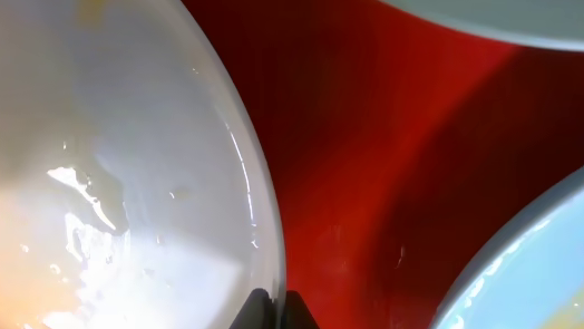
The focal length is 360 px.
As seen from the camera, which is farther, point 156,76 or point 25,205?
point 25,205

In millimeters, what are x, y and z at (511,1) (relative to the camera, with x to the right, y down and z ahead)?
(45, -33, 76)

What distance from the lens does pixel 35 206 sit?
121 millimetres

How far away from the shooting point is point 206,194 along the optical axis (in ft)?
0.342

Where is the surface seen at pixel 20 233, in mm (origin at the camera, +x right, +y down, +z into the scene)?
(-99, 25, 126)

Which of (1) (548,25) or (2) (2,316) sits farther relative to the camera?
(2) (2,316)

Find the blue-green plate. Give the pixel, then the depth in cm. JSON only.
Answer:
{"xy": [556, 277], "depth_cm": 8.8}

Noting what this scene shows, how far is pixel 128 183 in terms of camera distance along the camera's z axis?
0.365 feet

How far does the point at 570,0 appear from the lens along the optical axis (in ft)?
0.242

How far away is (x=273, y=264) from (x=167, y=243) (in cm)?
3.5

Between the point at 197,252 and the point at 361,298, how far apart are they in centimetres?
5.2

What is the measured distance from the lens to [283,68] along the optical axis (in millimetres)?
94

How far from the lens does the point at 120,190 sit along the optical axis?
4.43 inches

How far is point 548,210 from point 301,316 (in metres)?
0.060

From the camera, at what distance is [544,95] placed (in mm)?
83

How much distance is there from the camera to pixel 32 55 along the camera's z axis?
10.5 cm

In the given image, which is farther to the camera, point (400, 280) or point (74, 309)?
point (74, 309)
